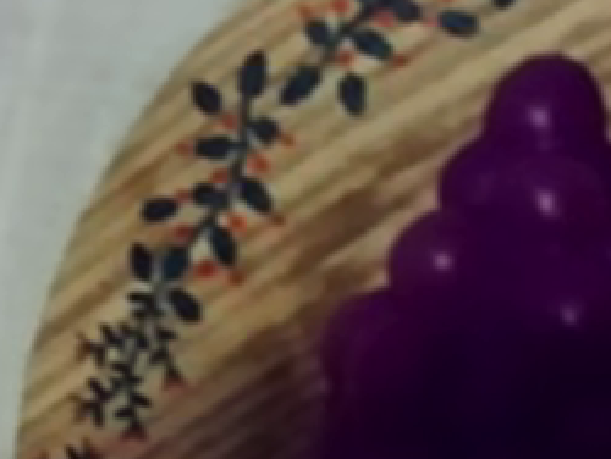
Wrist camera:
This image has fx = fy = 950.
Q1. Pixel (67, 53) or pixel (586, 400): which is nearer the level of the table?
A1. Pixel (67, 53) is lower.

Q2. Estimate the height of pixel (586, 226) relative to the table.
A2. Its height is 0.039m.

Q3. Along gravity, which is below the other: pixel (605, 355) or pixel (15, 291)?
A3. Pixel (15, 291) is lower.

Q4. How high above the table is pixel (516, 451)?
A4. Its height is 0.048m.

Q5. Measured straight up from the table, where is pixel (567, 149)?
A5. It's 0.037m up.

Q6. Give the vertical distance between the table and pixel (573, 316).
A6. Its height is 0.045m.

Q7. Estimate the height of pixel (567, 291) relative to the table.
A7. It's 0.044m up.

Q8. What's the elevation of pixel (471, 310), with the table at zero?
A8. It's 0.046m up.

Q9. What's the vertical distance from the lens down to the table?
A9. The camera is at 0.178m.

